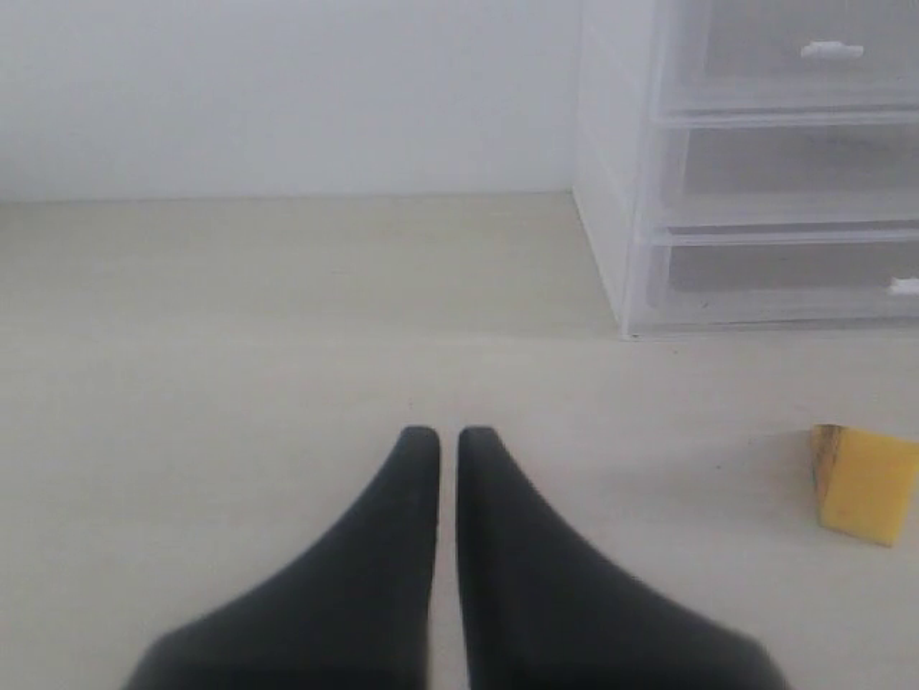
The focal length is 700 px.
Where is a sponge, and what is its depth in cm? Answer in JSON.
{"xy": [866, 480], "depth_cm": 32.5}
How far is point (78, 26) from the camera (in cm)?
61.3
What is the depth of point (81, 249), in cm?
61.8
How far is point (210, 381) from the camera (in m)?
0.45
